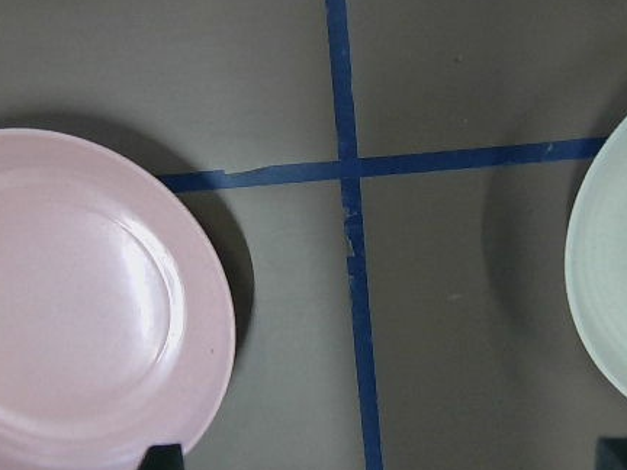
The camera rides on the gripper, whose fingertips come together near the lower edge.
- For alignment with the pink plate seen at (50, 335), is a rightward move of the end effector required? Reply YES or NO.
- NO
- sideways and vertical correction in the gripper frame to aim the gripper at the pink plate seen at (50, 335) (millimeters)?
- Left 167 millimeters / down 31 millimeters
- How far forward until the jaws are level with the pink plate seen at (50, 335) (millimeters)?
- Approximately 204 millimeters
